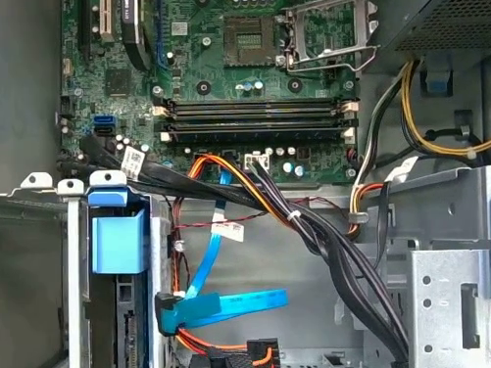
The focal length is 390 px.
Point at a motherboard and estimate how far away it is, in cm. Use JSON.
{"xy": [177, 76], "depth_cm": 32.0}
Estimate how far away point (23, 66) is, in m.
0.258
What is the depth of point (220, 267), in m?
0.335
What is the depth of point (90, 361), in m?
0.183
